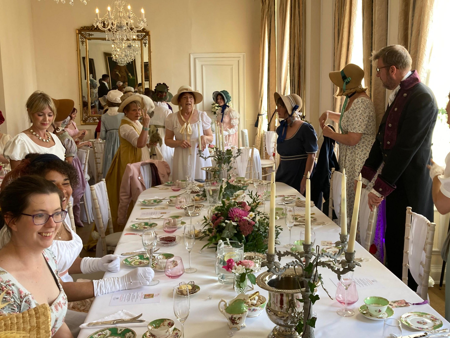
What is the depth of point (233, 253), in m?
1.966
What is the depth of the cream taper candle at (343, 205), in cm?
126.5
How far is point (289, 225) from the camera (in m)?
2.348
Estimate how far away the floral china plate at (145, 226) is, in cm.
276.0
